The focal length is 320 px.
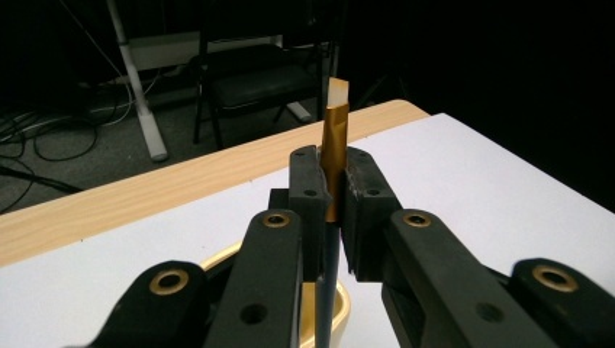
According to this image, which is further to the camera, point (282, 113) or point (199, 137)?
point (282, 113)

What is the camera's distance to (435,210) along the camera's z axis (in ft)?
1.332

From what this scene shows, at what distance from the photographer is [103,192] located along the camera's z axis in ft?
1.364

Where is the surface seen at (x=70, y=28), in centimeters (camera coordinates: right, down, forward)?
(-105.2, -64.8, 138.4)

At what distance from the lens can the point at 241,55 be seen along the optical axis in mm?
1221

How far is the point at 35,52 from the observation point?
130.2 cm

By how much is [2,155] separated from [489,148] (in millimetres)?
1865

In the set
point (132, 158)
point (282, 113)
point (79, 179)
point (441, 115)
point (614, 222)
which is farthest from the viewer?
point (282, 113)

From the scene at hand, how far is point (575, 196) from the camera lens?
1.472 ft

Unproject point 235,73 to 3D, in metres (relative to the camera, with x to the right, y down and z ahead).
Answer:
(-0.261, -0.366, 1.139)

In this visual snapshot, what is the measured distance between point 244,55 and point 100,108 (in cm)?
99.4

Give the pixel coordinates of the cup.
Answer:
[341, 308]

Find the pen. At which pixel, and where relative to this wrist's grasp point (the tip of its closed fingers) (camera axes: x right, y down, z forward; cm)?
[334, 137], offset (0.3, -0.7, -1.1)

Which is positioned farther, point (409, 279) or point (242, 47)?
point (242, 47)

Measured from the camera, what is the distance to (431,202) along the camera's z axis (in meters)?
0.417

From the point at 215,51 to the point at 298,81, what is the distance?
376mm

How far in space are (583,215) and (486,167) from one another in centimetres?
13.2

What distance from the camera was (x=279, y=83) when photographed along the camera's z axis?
112.0cm

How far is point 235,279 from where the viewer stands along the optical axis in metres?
0.056
